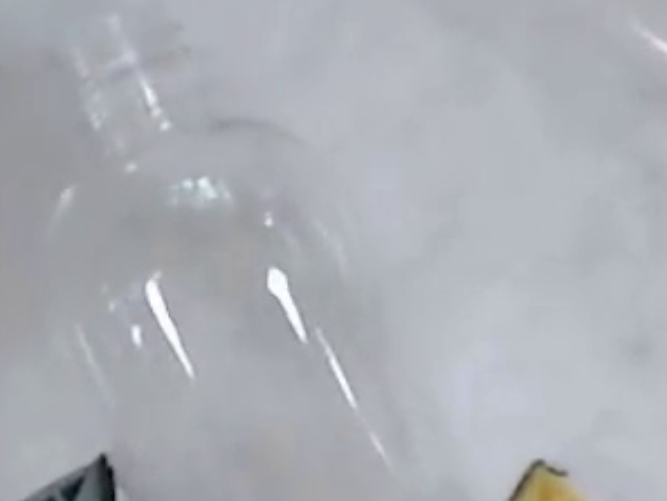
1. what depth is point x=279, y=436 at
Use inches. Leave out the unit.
5.8
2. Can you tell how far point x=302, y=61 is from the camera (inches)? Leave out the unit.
5.6
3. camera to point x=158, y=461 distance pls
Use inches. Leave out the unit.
5.7
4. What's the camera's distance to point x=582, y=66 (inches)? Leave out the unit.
5.9
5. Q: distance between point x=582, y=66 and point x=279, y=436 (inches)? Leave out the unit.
2.6
